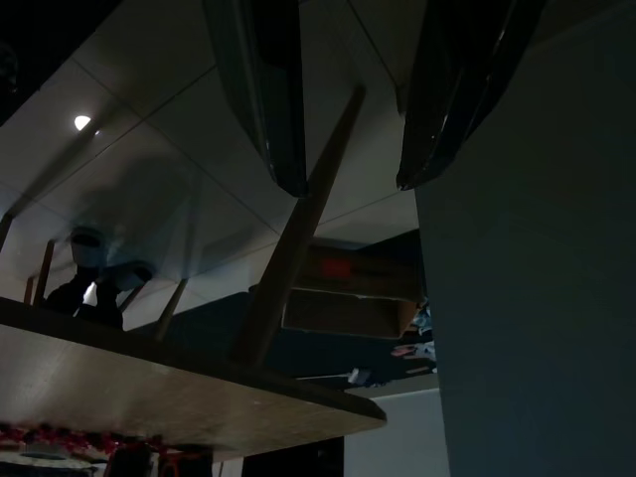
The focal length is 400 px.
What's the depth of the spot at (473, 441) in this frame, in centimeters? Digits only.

44.9

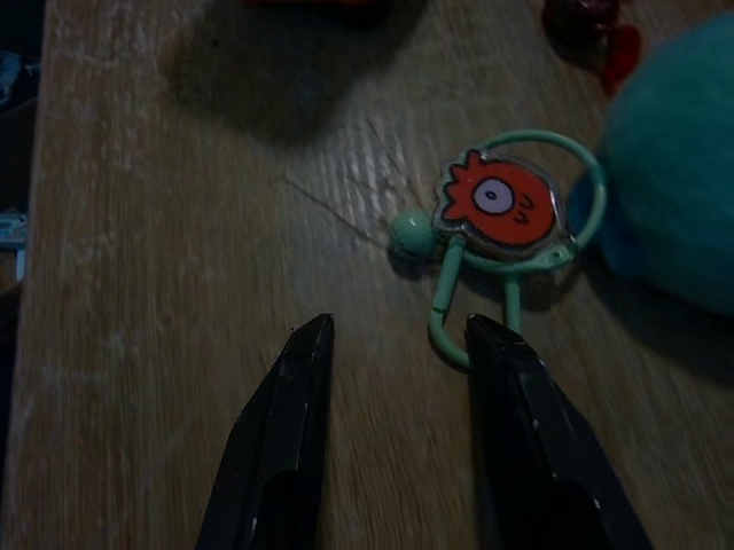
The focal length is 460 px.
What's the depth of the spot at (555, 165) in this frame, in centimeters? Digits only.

13.8

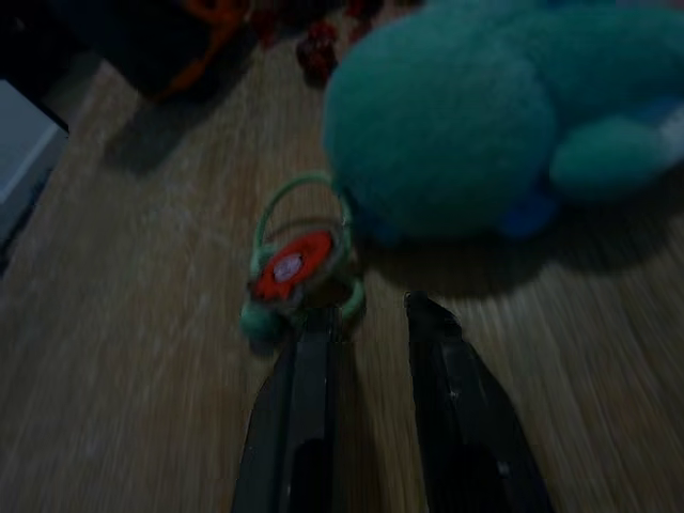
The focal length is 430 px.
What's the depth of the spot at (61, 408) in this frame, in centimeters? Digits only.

14.9

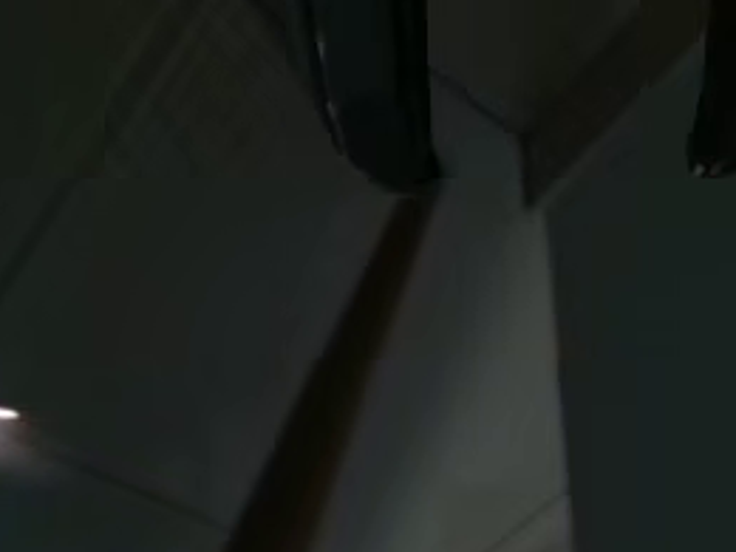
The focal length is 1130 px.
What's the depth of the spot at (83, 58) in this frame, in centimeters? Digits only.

89.5

